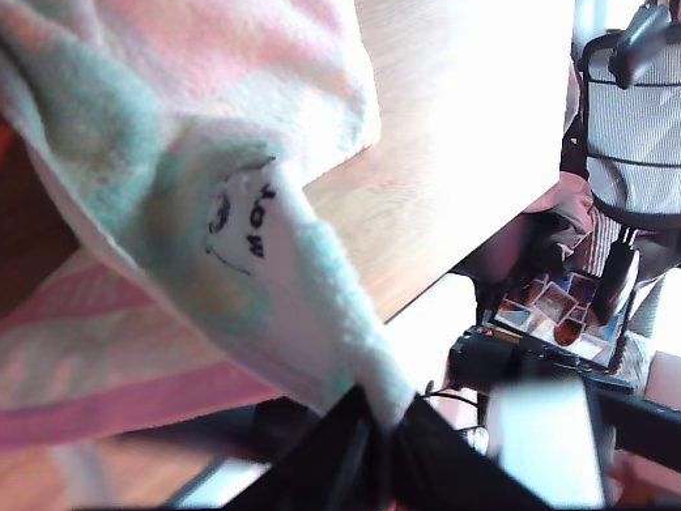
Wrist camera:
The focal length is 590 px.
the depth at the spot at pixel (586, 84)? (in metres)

Approx. 1.414 metres.

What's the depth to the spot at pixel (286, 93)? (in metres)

Approx. 0.355 metres.

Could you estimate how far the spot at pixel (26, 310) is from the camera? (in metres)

Approx. 0.260 metres.

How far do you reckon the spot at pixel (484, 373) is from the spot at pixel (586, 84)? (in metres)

Approx. 1.079 metres.

